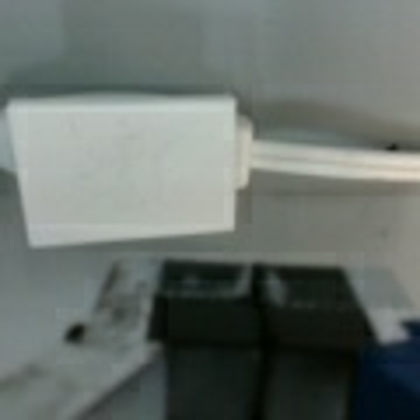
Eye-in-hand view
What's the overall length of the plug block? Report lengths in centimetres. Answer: 4.9 centimetres.
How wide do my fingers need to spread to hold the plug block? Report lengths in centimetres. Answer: Roughly 3.0 centimetres.
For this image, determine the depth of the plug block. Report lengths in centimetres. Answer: Roughly 10.8 centimetres from the viewpoint.
